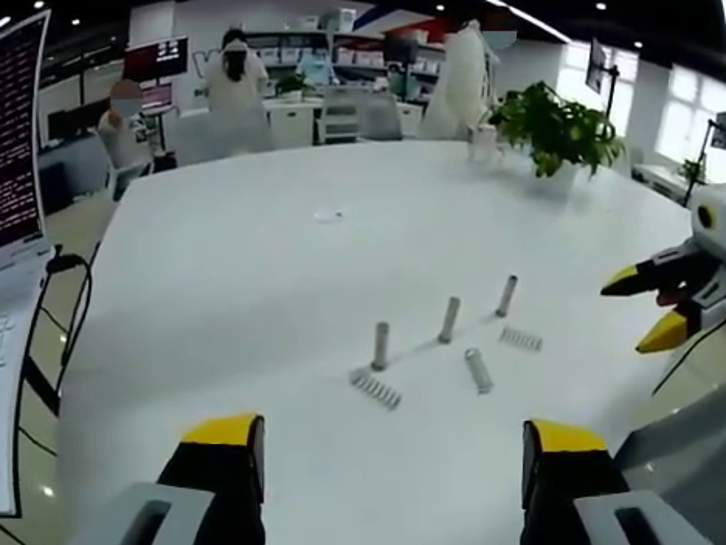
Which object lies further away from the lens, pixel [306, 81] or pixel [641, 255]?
pixel [306, 81]
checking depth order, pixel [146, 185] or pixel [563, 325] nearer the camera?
pixel [563, 325]
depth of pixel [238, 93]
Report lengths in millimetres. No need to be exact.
2013
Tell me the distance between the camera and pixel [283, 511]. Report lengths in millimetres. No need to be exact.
198
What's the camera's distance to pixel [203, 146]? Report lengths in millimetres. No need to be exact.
1117
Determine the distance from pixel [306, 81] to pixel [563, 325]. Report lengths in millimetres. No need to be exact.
3769
